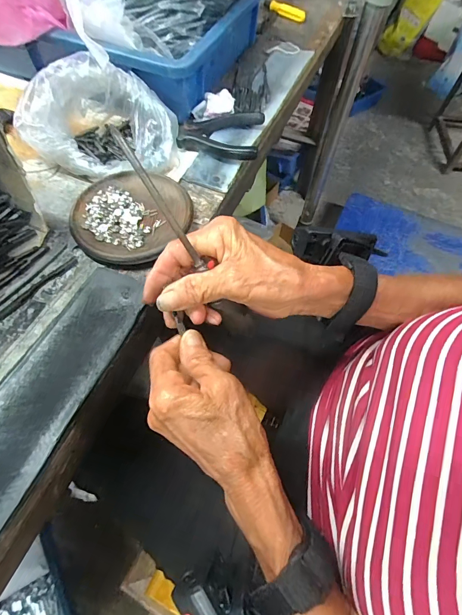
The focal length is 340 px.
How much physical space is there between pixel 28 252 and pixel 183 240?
0.168m

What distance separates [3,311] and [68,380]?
0.315 ft

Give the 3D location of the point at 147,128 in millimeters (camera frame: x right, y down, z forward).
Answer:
(-93, -199, 382)

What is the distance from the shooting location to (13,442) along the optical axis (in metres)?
0.224

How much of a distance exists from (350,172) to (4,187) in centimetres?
132.9

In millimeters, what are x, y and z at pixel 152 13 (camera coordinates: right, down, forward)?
(-90, -337, 395)

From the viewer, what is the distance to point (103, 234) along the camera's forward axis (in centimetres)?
32.4

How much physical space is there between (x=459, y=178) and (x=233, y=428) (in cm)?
157.2

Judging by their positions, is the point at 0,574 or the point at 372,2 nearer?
the point at 0,574

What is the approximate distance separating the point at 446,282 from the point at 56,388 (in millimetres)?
315

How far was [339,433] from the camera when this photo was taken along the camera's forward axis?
275 millimetres

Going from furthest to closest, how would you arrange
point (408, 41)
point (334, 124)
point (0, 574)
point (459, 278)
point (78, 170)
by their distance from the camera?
1. point (408, 41)
2. point (334, 124)
3. point (78, 170)
4. point (459, 278)
5. point (0, 574)

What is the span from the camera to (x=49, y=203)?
0.351 m

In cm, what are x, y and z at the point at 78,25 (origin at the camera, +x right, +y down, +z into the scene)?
(-15.2, -28.1, 34.3)

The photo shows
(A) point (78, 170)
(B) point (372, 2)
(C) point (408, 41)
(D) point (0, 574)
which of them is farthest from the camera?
(C) point (408, 41)

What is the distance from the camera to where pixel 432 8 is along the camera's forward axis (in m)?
1.674

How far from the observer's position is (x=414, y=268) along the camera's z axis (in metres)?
0.989

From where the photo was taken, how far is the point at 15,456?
219mm

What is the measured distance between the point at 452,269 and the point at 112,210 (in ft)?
3.336

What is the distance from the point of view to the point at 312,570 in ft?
0.630

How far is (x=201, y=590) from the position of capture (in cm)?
19.4

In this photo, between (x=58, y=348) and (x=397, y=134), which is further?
(x=397, y=134)

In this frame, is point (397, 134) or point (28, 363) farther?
point (397, 134)
